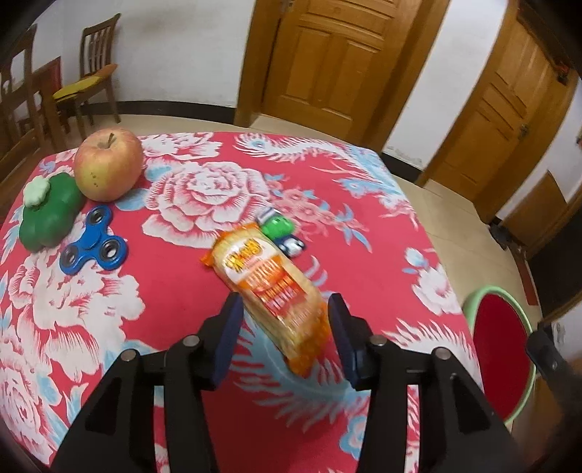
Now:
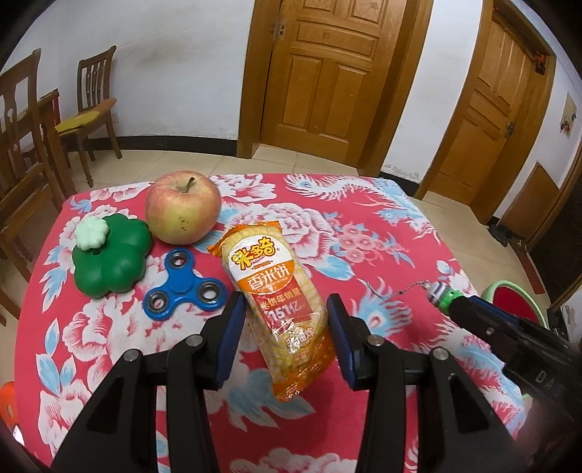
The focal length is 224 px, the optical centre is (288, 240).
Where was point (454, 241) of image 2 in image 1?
[451, 235]
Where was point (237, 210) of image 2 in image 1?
[171, 167]
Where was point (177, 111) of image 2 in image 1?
[177, 77]
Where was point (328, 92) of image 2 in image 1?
[335, 67]
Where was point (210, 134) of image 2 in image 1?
[209, 101]
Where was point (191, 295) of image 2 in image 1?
[95, 252]
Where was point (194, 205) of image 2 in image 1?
[104, 159]
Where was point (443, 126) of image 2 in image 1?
[452, 115]
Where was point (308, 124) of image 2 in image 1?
[311, 98]
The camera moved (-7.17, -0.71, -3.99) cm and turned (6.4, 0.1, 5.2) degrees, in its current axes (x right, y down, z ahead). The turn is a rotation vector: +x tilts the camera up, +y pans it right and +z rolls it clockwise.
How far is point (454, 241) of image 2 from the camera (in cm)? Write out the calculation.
Same point in image 1: (451, 235)
Lens distortion: too large to triangulate
Depth by eye ≈ 123.1 cm
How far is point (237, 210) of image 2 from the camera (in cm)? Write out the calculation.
Same point in image 1: (171, 167)
Lens distortion: too large to triangulate
Depth by eye ≈ 25.1 cm
